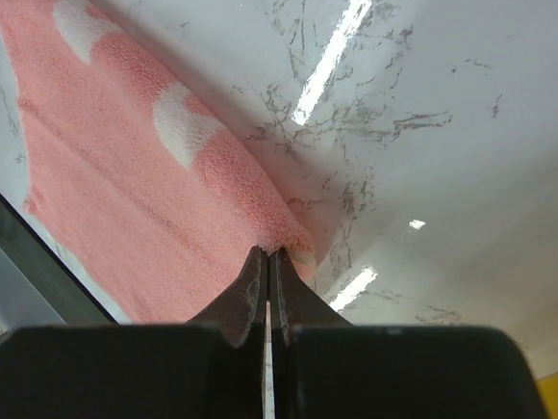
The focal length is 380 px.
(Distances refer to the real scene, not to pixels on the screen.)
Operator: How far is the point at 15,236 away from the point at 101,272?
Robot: around 21.7 centimeters
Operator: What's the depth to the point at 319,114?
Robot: around 14.6 centimeters
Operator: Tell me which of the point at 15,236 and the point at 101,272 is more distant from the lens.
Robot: the point at 15,236
